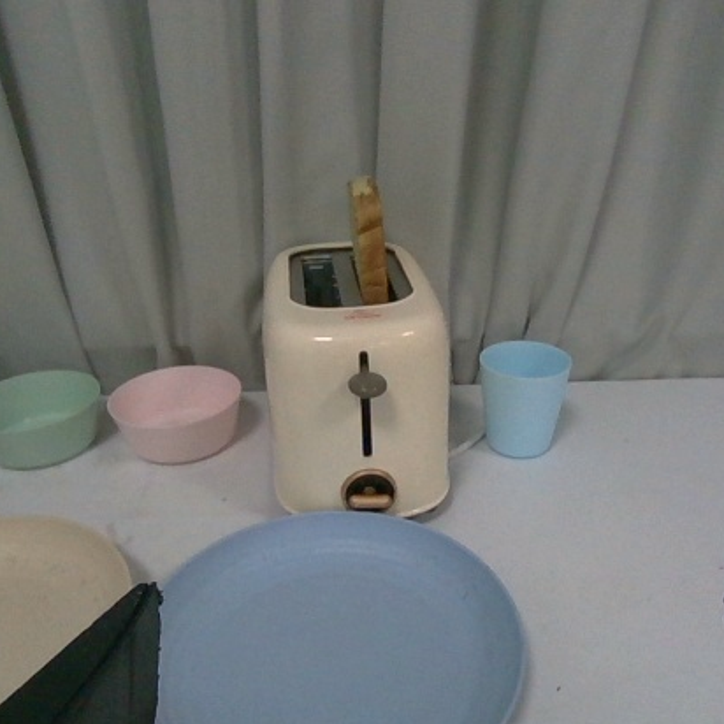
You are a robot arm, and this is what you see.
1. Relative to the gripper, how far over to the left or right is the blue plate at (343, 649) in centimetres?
left: 1.9
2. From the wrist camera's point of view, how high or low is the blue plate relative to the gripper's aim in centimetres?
down: 25.8
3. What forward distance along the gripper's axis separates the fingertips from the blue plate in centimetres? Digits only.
22.5
